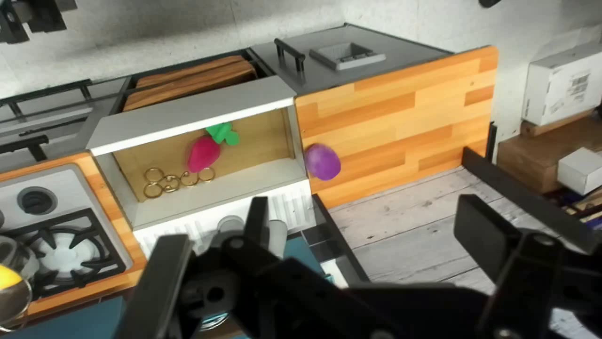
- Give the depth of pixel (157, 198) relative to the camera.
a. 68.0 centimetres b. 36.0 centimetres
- a
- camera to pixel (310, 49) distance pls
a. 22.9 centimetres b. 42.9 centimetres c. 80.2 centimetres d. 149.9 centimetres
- c
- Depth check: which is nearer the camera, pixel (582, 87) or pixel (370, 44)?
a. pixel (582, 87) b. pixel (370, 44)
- b
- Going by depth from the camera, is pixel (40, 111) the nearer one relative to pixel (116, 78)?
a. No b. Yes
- b
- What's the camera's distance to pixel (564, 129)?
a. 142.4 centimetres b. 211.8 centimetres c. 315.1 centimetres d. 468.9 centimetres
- a
